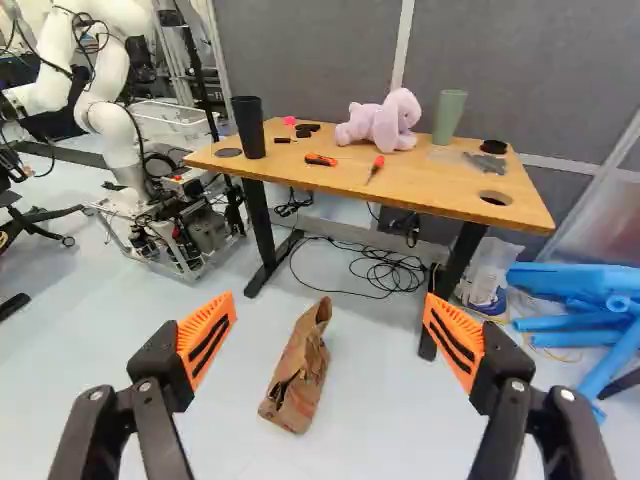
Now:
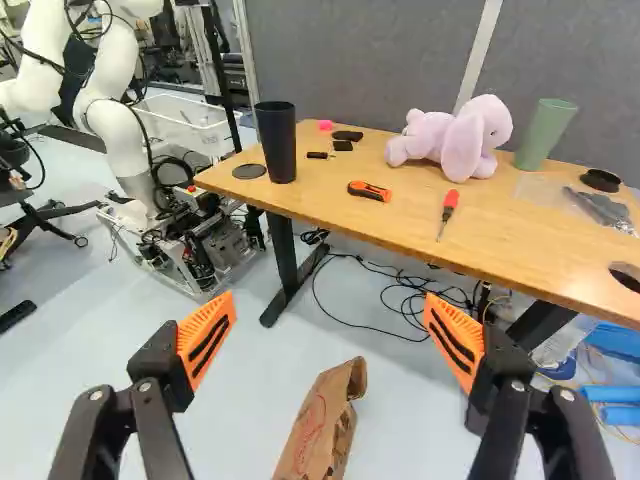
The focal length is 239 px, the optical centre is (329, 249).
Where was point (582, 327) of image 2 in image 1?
[500, 267]
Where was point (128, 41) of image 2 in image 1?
[121, 54]
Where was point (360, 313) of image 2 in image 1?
[332, 281]
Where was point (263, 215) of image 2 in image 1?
[242, 205]
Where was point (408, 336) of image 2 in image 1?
[373, 295]
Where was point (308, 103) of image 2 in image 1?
[275, 104]
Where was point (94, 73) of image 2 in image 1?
[95, 80]
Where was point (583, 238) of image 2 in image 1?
[466, 179]
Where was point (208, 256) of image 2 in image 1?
[194, 240]
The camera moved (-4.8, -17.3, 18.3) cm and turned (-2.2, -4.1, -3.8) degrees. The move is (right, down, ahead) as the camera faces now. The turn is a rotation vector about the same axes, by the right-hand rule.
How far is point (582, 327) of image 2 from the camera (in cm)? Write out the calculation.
In image 1: (500, 267)
Lens distortion: too large to triangulate
Estimated depth ≈ 77.7 cm
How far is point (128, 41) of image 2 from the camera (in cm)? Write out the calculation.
In image 1: (121, 54)
Lens distortion: too large to triangulate
Estimated depth ≈ 71.0 cm
